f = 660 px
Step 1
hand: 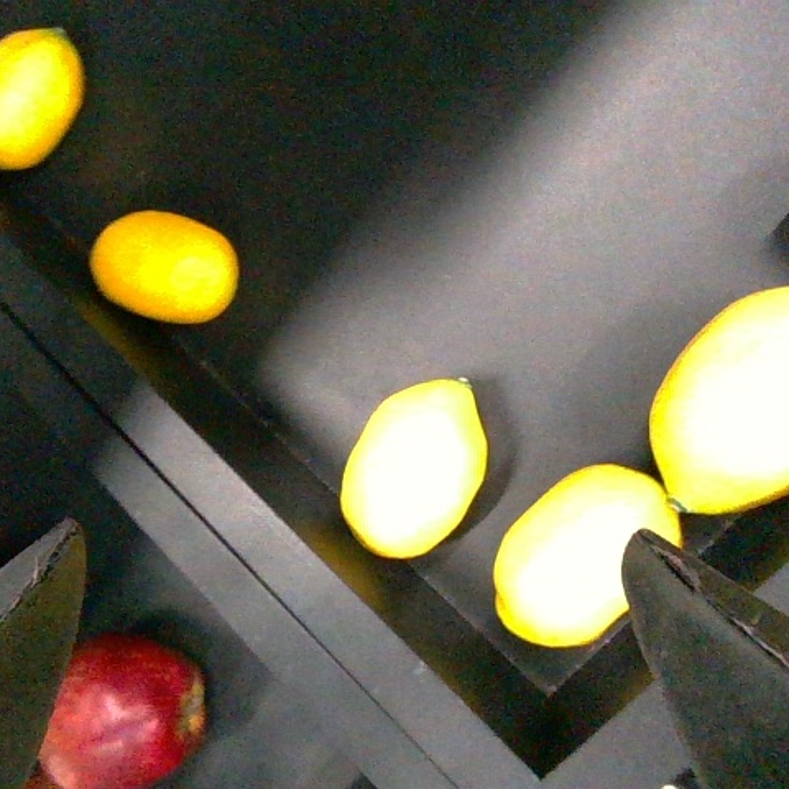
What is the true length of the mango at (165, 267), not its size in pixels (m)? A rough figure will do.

close to 0.08 metres

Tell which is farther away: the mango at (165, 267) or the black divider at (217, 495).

The mango, I'd say.

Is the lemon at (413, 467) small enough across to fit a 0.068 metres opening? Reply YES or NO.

YES

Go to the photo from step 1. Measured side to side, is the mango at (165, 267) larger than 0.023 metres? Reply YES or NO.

YES

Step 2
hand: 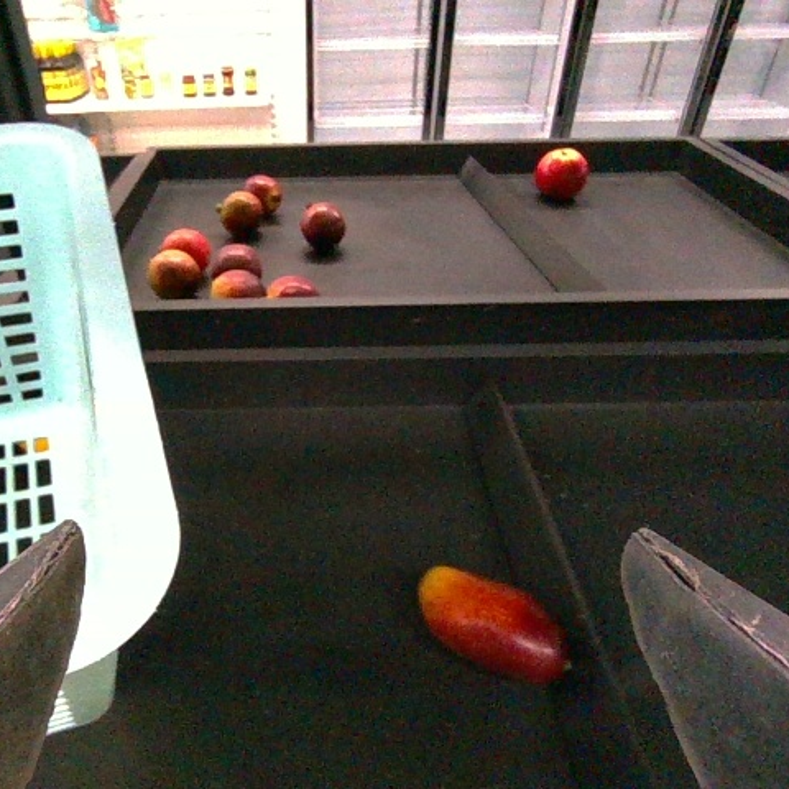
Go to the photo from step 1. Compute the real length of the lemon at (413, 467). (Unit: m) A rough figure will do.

Roughly 0.08 metres.

